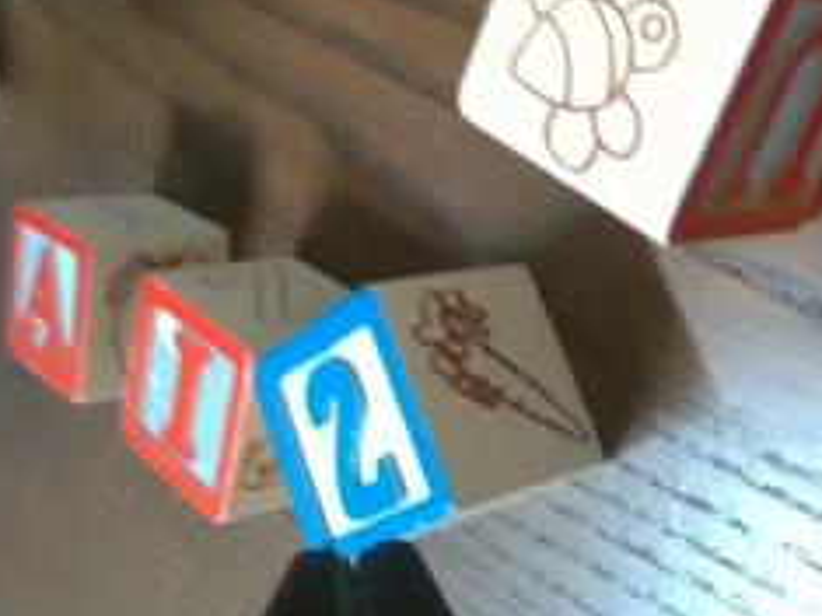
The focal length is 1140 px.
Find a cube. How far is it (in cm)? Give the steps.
Pixel: (89, 243)
Opposite edges: (117, 197), (117, 393)
Span in pixels = 393 - 197 = 196 px
Physical span ≈ 3.6 cm
Distance = focal length * physical span / span in pixels = 1140 * 3.6 / 196 = 20.9 cm
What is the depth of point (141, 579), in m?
0.242
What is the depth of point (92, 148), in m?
0.245
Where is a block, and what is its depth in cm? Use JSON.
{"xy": [687, 43], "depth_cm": 10.3}
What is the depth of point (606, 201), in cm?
11.1
